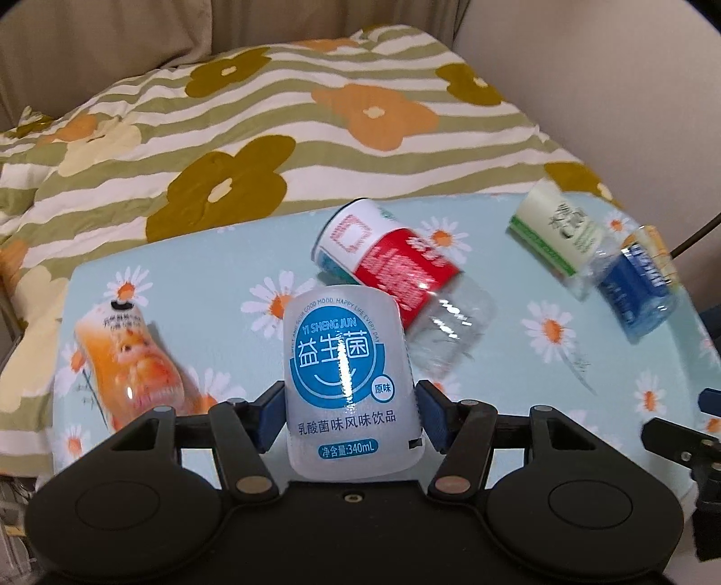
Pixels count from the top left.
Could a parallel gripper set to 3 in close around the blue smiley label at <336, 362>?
Yes.
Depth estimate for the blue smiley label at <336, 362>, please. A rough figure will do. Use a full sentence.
The blue smiley label at <336, 362> appears at a camera distance of 12 cm.
